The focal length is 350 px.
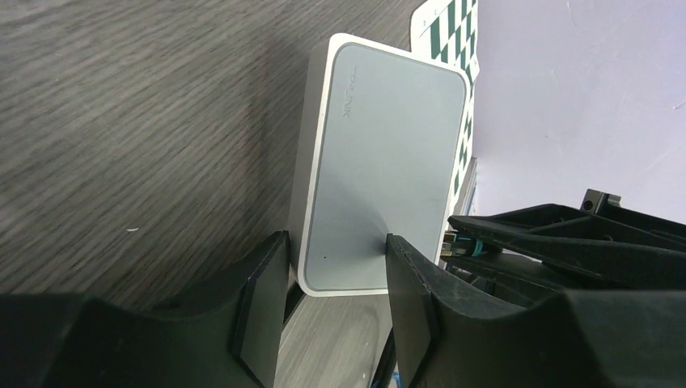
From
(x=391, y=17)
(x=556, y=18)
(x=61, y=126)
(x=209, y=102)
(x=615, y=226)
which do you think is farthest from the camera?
(x=556, y=18)

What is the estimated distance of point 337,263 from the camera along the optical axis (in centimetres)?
14.3

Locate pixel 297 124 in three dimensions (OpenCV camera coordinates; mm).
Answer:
(-21, -32, 162)

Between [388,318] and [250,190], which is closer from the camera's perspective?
[250,190]

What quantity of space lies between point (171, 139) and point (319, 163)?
2.00 inches

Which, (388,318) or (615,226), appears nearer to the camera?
(615,226)

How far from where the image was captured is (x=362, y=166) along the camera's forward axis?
0.14 m

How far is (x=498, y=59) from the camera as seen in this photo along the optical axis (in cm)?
60.8

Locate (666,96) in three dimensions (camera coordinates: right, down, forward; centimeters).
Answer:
(51.4, -15.6, 55.1)

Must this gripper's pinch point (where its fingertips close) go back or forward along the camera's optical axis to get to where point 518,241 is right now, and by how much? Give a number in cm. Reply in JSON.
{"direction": "forward", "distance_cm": 2.6}

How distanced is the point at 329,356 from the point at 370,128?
0.532 feet

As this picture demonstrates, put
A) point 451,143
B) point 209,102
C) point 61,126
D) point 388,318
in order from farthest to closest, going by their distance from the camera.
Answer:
1. point 388,318
2. point 451,143
3. point 209,102
4. point 61,126

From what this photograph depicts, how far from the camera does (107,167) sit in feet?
0.29

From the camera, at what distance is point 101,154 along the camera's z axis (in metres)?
0.09

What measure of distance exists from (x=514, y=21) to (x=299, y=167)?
57.7 cm

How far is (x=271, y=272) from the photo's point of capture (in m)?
0.11

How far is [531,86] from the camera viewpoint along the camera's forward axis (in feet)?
2.04

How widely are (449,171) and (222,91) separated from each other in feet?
0.33

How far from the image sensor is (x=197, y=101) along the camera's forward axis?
112mm

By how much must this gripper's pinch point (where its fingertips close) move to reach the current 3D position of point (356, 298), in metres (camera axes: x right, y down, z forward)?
(0.013, 0.058, 0.106)

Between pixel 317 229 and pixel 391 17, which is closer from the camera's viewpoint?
pixel 317 229

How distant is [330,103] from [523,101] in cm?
63.4

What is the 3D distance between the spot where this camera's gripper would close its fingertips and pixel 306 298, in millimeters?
60

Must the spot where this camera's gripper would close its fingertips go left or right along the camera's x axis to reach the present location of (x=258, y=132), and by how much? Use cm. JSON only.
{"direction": "left", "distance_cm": 3.1}

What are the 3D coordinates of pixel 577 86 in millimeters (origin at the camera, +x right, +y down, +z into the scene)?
(400, -184, 591)

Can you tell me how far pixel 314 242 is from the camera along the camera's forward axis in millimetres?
137

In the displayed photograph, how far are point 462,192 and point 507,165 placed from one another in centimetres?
19.1
